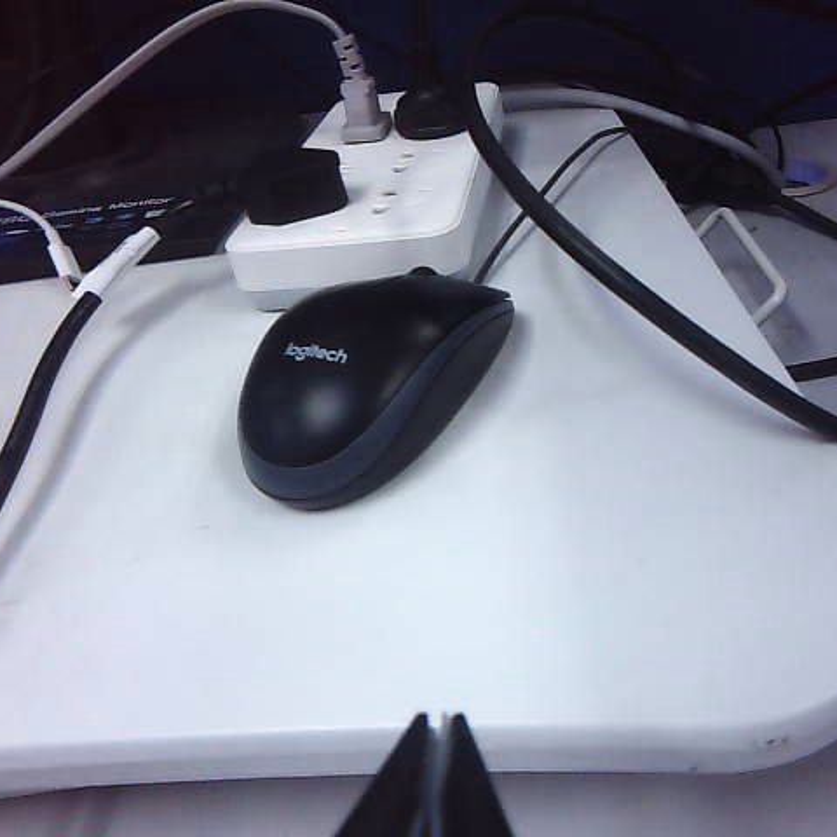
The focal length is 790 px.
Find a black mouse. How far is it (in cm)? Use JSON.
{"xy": [372, 391], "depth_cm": 21.1}
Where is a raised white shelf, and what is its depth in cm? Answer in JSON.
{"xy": [607, 576], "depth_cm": 19.0}
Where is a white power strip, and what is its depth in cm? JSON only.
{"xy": [361, 210], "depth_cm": 30.4}
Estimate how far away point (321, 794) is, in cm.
18.1
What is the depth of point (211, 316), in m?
0.308
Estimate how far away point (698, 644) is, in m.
0.173
